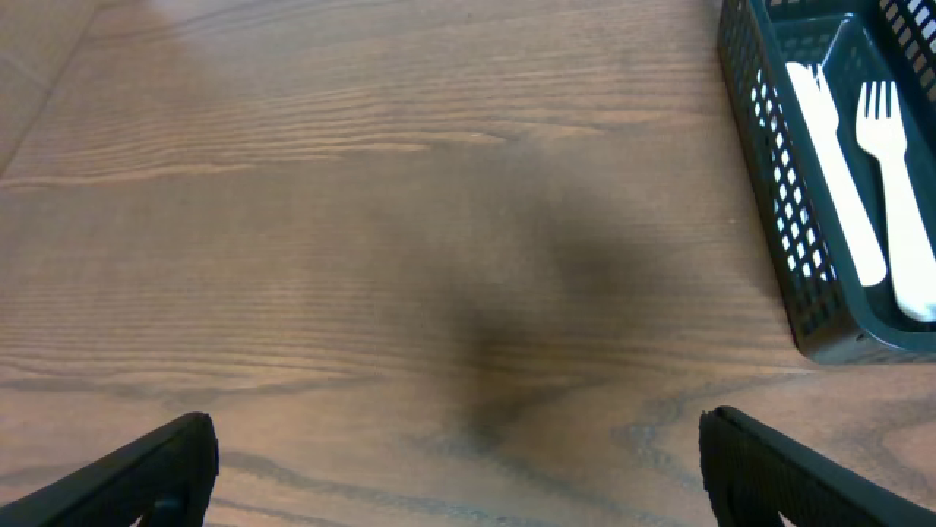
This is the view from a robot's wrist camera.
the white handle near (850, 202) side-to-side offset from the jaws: 229 mm right
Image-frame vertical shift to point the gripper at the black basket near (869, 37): up
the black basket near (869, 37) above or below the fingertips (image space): above
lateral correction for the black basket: right
